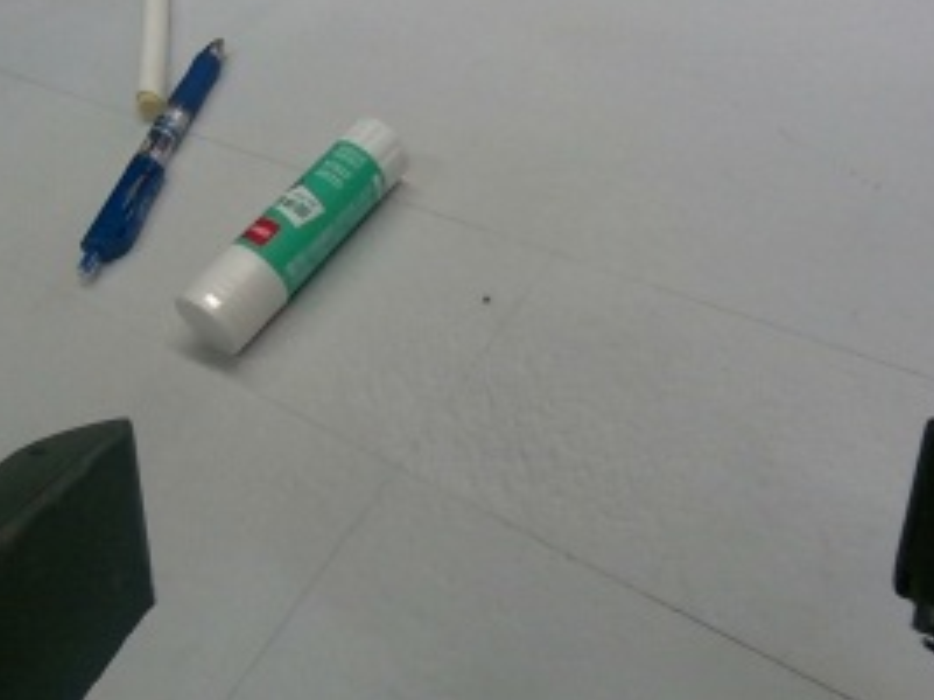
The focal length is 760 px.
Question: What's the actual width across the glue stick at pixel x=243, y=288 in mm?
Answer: 23

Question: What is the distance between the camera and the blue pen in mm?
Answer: 284

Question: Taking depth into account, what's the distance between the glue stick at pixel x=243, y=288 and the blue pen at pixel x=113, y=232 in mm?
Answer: 82

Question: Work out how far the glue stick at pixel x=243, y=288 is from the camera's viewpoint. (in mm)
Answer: 238

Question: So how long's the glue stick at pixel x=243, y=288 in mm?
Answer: 97

